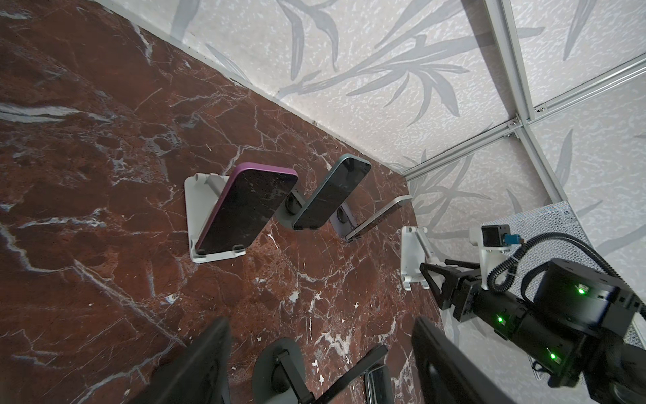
To centre the white stand at (203,186) in view, should the wrist camera pan right or left? left
From the camera's view, if a tape measure were pulled out from the gripper to reach the purple phone, which way would it extend, right or left? left
If a perception system reported the purple phone's side relative to the gripper in the camera view without error, which side would it report, right or left? left
Of the right or left border of the picture, which does the white stand at (203,186) sit nearer to? left
